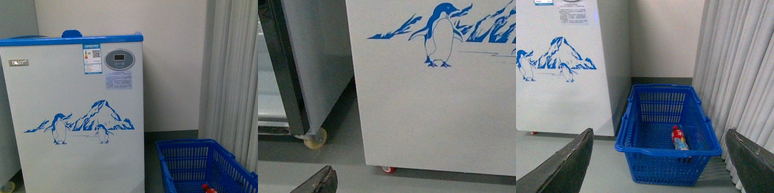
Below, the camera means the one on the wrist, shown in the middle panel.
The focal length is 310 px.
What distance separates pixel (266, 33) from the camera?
The camera is 68.3 cm from pixel (266, 33).
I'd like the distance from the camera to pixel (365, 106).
Pixel (365, 106) sits about 70.1 cm away.
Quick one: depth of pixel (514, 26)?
Depth: 54.4 cm.
